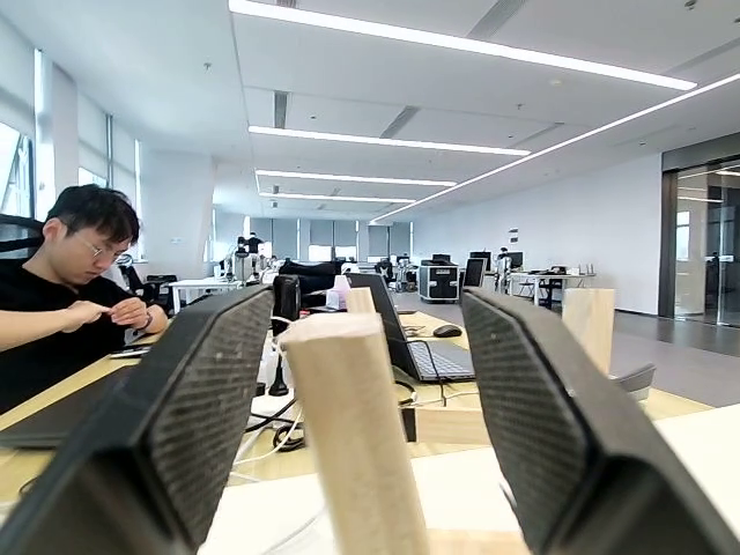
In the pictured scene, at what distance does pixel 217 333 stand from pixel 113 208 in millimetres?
1088

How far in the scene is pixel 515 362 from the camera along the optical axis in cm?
6.8

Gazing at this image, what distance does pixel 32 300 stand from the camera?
0.859 meters

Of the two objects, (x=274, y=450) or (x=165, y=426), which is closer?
(x=165, y=426)

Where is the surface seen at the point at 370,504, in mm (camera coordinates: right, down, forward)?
(1, 63, 101)

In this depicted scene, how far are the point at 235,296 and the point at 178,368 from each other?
0.026m

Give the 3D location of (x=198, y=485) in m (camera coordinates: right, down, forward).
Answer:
(-0.031, 0.036, 0.064)

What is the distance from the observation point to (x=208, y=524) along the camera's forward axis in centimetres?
6.8

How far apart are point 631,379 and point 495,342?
682 millimetres

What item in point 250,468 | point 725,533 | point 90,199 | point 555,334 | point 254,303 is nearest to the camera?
point 725,533

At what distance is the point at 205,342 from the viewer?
0.066 m

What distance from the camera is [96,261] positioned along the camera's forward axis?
92.4 centimetres

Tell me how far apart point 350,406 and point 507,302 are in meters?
0.050

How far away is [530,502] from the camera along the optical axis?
6.5cm

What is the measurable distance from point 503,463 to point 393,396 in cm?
3.4

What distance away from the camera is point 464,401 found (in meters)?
0.651

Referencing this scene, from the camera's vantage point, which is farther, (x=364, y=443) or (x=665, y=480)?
(x=364, y=443)

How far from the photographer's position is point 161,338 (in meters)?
0.066

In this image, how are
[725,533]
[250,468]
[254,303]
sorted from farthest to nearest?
[250,468], [254,303], [725,533]

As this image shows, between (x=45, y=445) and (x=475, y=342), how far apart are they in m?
0.606

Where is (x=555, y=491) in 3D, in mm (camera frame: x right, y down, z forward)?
(31, 34, 57)

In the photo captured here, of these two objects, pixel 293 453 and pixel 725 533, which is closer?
pixel 725 533

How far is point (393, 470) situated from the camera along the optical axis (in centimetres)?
10.0
